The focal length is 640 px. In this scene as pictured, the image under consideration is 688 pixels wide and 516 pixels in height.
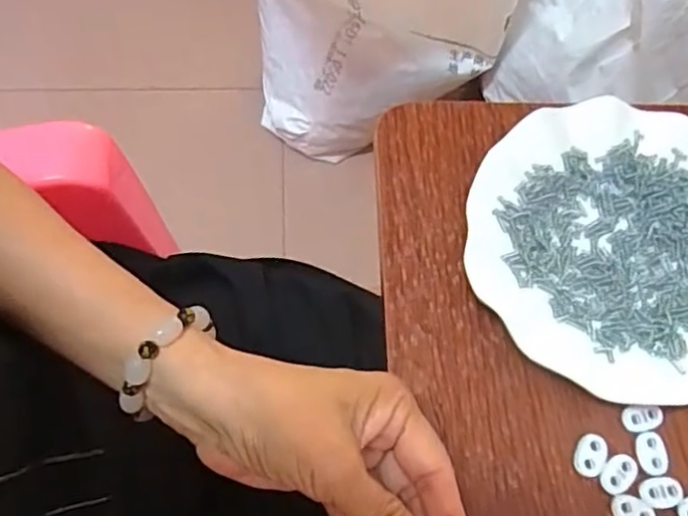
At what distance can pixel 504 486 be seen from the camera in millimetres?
342

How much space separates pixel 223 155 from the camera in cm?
102.9

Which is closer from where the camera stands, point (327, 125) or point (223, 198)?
point (327, 125)

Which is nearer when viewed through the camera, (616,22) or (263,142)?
(616,22)

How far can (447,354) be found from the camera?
1.190ft

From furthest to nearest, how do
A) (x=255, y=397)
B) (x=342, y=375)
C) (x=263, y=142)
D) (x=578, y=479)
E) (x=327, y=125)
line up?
(x=263, y=142)
(x=327, y=125)
(x=578, y=479)
(x=342, y=375)
(x=255, y=397)

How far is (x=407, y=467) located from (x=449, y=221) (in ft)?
0.55

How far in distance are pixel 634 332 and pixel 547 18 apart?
52.8 cm

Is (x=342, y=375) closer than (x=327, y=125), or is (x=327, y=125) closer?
(x=342, y=375)

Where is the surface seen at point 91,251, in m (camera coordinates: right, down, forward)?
(-0.125, -0.003, 0.317)

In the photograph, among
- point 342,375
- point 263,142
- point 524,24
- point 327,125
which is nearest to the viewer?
point 342,375

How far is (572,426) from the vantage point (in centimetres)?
34.9

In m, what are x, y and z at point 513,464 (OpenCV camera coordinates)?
(0.092, 0.112, 0.345)

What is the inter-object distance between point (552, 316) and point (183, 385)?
0.21 meters

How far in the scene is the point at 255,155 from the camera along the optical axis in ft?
3.35

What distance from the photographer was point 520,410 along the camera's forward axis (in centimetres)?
35.4

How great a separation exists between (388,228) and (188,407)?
172 millimetres

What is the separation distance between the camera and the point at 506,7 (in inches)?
29.13

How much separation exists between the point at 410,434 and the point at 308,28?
0.69 m

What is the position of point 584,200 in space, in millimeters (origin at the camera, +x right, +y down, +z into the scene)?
(149, -36, 392)

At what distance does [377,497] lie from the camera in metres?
0.25

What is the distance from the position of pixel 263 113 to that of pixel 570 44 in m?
0.46

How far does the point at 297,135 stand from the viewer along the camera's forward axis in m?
0.94
